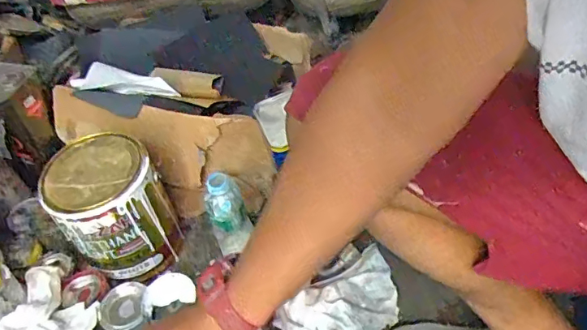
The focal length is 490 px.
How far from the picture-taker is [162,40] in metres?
1.099

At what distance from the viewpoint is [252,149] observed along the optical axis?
863 mm

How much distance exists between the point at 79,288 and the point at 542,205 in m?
0.686

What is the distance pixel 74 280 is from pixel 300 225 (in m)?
0.554

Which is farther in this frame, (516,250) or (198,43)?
(198,43)

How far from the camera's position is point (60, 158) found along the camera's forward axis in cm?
76.2

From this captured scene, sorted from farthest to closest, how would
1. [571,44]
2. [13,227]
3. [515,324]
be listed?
[13,227], [515,324], [571,44]

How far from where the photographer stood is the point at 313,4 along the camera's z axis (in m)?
1.141

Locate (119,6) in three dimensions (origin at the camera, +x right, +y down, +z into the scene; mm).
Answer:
(-378, -347, 1064)

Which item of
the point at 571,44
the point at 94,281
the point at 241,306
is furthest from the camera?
the point at 94,281

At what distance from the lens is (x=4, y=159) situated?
920mm

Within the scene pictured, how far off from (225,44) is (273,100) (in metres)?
0.412

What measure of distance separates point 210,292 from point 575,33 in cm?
33.7

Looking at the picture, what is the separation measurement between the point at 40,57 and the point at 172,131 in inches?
19.84

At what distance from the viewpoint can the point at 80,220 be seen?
27.84 inches

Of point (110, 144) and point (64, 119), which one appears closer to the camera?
point (110, 144)

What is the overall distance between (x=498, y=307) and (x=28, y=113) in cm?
82.7

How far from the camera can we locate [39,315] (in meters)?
0.716

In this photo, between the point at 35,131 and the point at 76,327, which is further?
the point at 35,131

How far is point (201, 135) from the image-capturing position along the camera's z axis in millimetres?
831

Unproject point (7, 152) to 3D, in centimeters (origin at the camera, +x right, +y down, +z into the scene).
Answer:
(-52.5, -2.5, 91.7)

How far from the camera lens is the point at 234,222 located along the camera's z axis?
0.736m

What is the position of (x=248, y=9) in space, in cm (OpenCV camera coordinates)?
(-10.0, -35.0, 109.0)
